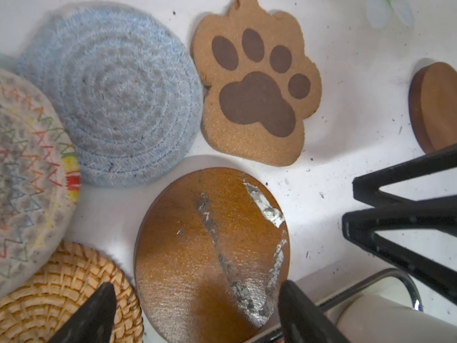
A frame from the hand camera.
**Question:** How far must I push the gripper forward so the fingertips line up with the scratched brown disc at (212, 252), in cm?
**Answer:** Roughly 4.5 cm.

**Question:** How far must I push the gripper forward so the fingertips line up with the plain brown disc at (440, 107), in cm?
**Answer:** Roughly 18.8 cm.

**Question:** Is the closest approach of the TCP's axis to the scratched brown disc at (212, 252) within 1.1 cm? Reply YES or NO.
**Answer:** NO.

